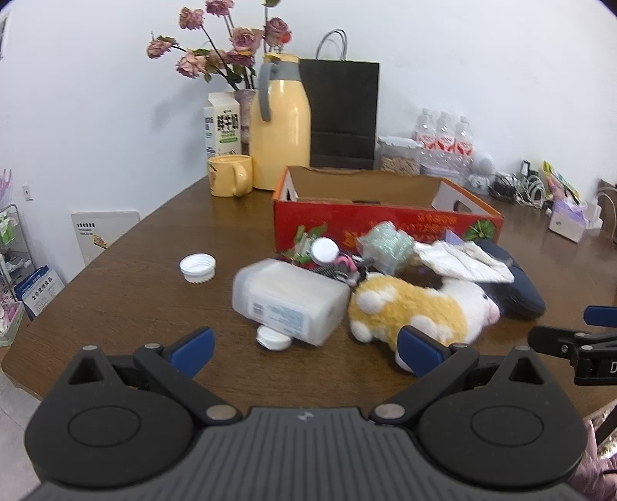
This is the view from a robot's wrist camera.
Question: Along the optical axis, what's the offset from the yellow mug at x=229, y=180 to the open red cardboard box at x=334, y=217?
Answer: -22.2 cm.

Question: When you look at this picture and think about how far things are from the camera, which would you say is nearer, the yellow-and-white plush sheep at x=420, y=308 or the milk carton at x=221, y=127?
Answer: The yellow-and-white plush sheep.

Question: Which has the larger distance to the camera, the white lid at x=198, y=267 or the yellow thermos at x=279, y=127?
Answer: The yellow thermos.

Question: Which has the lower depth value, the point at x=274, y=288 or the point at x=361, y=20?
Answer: The point at x=274, y=288.

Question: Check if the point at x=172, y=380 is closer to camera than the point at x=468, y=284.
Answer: Yep.

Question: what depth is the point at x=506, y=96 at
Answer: 66.0 cm.

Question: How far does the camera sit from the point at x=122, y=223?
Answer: 98.0 cm.

